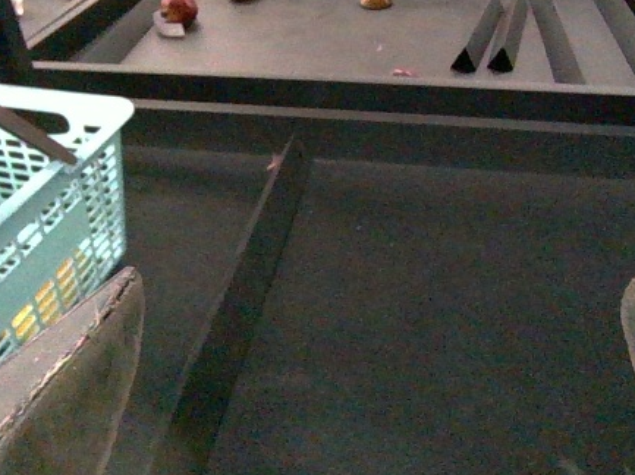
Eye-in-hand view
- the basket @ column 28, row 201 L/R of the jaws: left
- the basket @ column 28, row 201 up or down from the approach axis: down
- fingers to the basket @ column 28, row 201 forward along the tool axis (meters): 0.289
